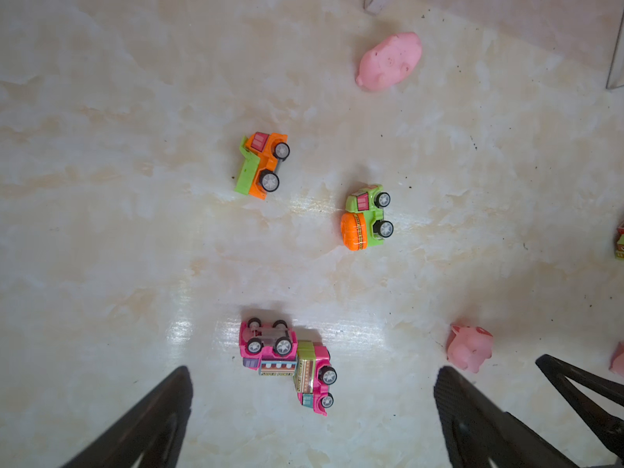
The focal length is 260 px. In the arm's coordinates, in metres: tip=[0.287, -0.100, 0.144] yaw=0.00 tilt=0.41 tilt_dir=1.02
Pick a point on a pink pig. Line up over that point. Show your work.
Pink pig: pixel (389, 61)
Spot straight below the gripper: (277, 271)
Offset right in the picture ≈ 0.084 m
Offset up in the picture ≈ 0.155 m
Picture right, in the arm's axes = (cos(yaw), sin(yaw)) = (cos(0.00), sin(0.00)) = (1.000, 0.000)
Picture up, in the arm's axes = (-sin(yaw), cos(yaw)) = (0.000, 1.000)
Move = offset right · picture right + offset up · picture up = 0.084 · (1.000, 0.000) + 0.155 · (0.000, 1.000) = (0.084, 0.155) m
Goal = tip + move = (0.287, -0.100) + (0.084, 0.155) = (0.371, 0.055) m
Distance to move = √(0.084² + 0.155²) = 0.176 m
Lined up before the move (within 0.02 m)? 0.176 ≥ 0.02, so no
